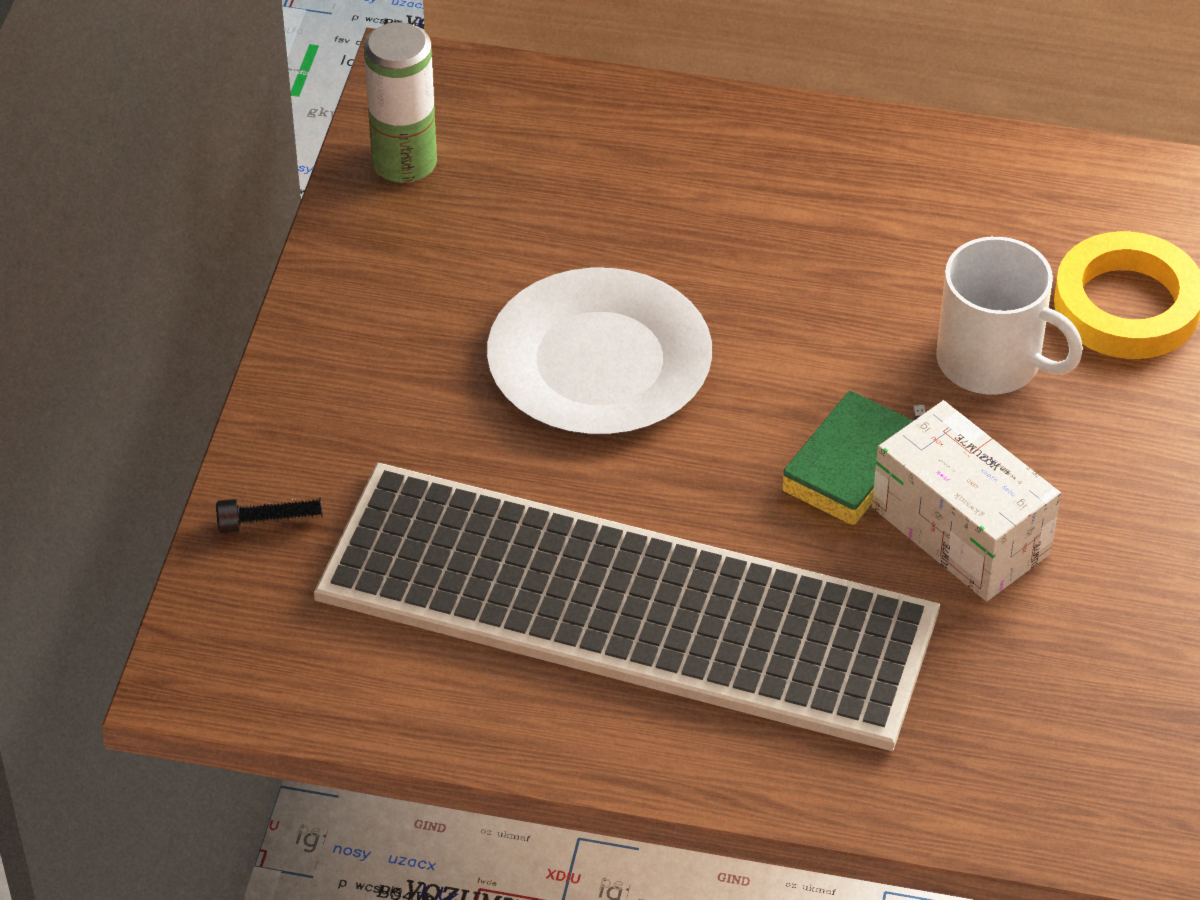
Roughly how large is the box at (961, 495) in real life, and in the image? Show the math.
Real size ≈ 14.2 cm
Edge pixels: (890, 437), (1040, 561)
Size in pixels = √((1040 - 890)² + (561 - 437)²) = 195 px
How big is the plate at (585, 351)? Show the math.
Real size ≈ 17.3 cm
Edge pixels: (487, 351), (711, 351)
Size in pixels = 711 - 487 = 224 px
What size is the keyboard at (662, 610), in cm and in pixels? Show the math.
Real size ≈ 43.3 cm
Edge pixels: (345, 528), (916, 677)
Size in pixels = √((916 - 345)² + (677 - 528)²) = 590 px
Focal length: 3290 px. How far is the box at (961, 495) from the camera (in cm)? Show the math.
Depth = focal length · real size / size in pixels = 3290 · 14.2 / 195 = 239.6 cm
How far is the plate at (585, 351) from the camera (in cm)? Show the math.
Depth = focal length · real size / size in pixels = 3290 · 17.3 / 224 = 254.1 cm
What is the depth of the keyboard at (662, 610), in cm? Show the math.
Depth = focal length · real size / size in pixels = 3290 · 43.3 / 590 = 241.5 cm
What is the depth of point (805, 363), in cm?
254.8
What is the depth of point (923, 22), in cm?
295.6
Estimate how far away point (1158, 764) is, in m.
2.301
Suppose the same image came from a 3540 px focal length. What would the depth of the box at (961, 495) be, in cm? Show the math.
Depth = focal length · real size / size in pixels = 3540 · 14.2 / 195 = 257.8 cm
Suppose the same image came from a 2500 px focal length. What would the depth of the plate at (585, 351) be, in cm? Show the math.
Depth = focal length · real size / size in pixels = 2500 · 17.3 / 224 = 193.1 cm
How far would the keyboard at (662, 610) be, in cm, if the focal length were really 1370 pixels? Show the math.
Depth = focal length · real size / size in pixels = 1370 · 43.3 / 590 = 100.5 cm
